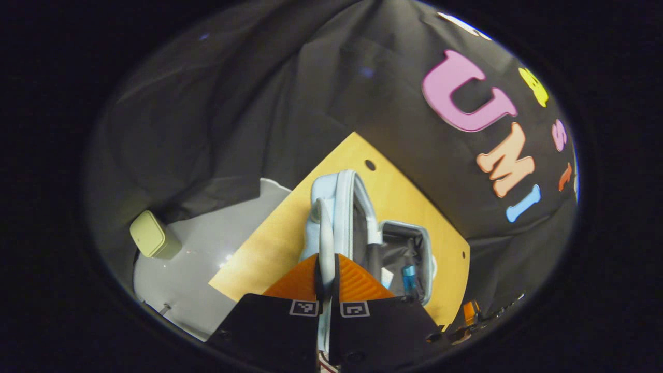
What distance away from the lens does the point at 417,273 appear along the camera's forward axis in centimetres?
37.8

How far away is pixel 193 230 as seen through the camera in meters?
0.683

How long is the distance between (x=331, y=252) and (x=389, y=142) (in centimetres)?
62.9

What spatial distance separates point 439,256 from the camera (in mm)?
545

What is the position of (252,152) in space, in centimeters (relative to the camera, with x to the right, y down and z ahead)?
(-39.7, -21.0, 73.7)

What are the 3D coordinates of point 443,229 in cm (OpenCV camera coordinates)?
(55.6, 22.4, 67.2)

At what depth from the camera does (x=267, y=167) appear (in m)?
1.005

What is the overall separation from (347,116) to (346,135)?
10.6 cm

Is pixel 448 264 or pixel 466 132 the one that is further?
pixel 448 264

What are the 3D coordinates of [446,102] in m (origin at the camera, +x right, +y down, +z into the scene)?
(0.392, -0.341, 0.390)

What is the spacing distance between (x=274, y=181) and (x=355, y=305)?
3.811ft

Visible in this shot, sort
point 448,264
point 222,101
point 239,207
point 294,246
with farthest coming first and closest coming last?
point 239,207 > point 448,264 > point 222,101 > point 294,246

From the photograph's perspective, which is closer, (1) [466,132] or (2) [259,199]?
(1) [466,132]

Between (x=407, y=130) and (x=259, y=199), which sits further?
(x=259, y=199)

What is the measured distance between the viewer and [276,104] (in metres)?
0.614

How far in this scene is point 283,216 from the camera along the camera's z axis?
334 millimetres

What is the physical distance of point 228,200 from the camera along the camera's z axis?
0.833m

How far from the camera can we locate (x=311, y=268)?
110 mm

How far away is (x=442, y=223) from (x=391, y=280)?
0.528 meters

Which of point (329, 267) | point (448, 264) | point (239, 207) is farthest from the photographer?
point (239, 207)

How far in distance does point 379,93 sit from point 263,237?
2.046 feet

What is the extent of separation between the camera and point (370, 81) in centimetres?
46.7

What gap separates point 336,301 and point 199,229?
40.17 inches
